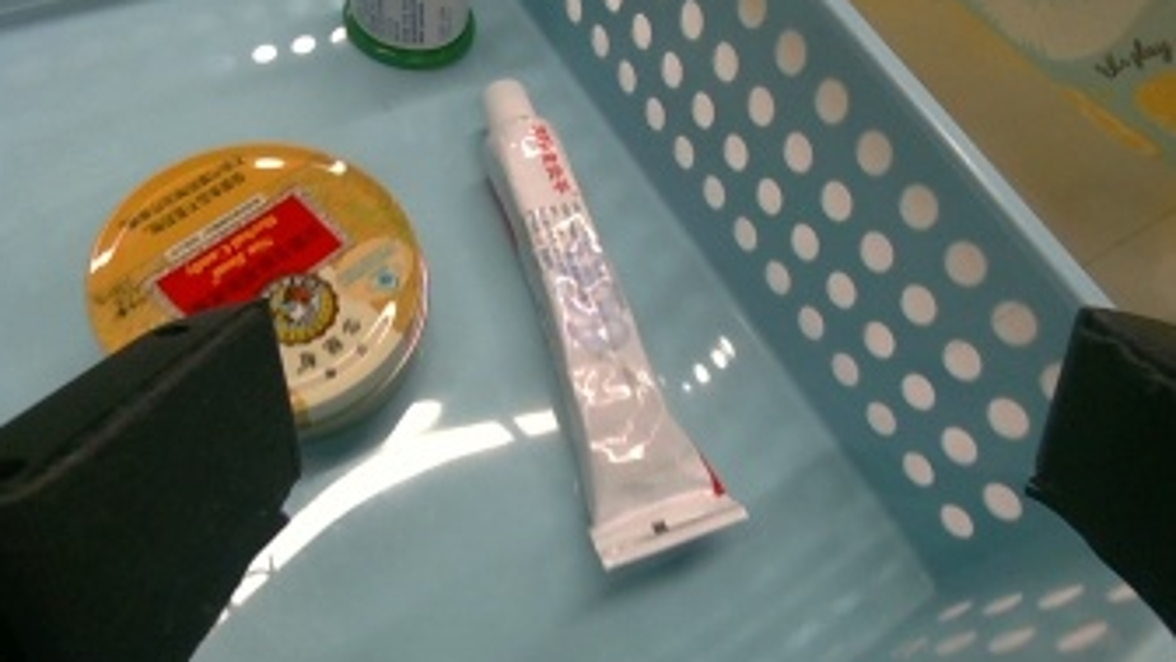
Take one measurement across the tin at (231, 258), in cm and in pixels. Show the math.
True span ≈ 7.2 cm
Endpoints: (114, 210), (418, 336)
Span in the image = √((418 − 114)² + (336 − 210)²) = 329 px
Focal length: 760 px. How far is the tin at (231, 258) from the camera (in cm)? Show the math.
Distance from the camera = focal length × true span ÷ span in the image = 760 × 7.2 ÷ 329 = 16.6 cm
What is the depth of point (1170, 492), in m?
0.067
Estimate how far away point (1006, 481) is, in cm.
16.1
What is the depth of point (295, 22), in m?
0.227
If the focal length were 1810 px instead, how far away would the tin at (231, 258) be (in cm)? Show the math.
Distance from the camera = focal length × true span ÷ span in the image = 1810 × 7.2 ÷ 329 = 39.6 cm
